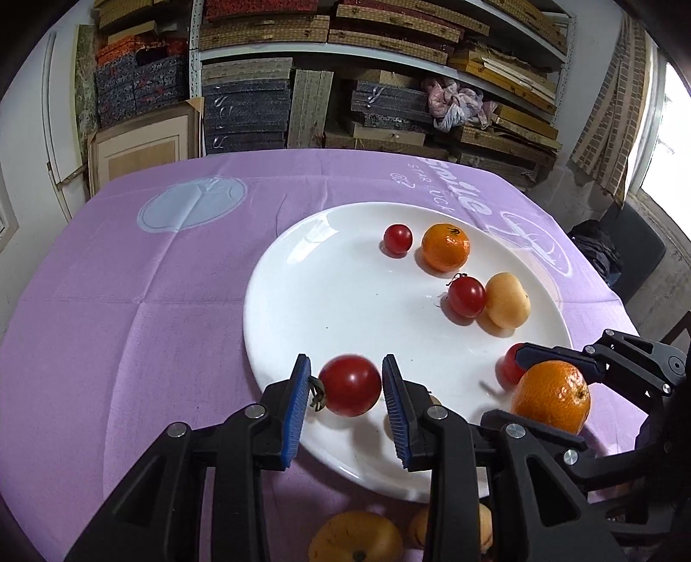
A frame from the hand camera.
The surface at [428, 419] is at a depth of 74 millimeters.
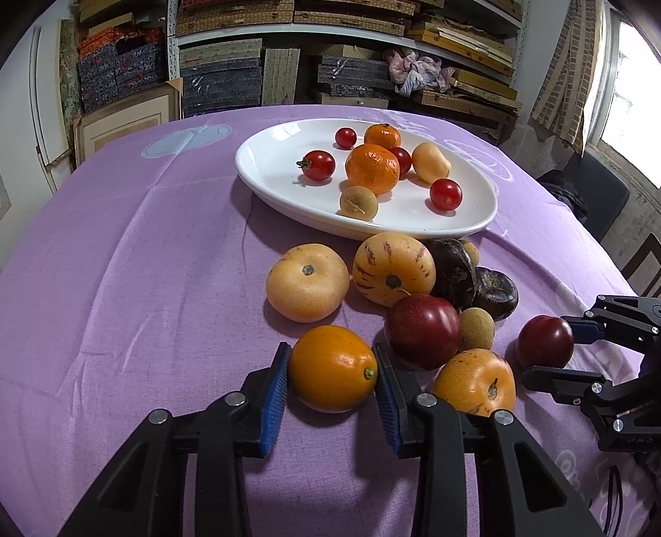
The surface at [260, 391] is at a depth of 83 millimeters.
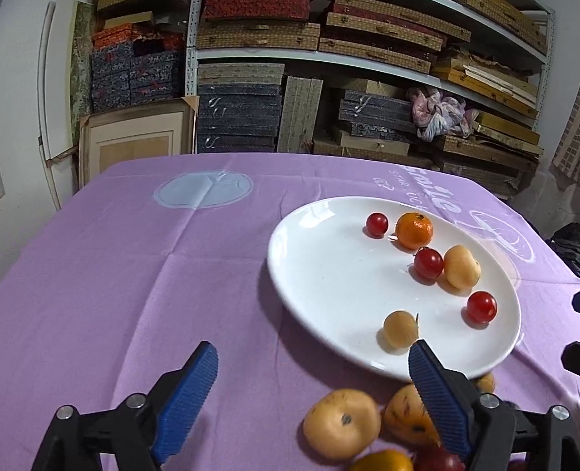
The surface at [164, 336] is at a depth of 201 millimeters.
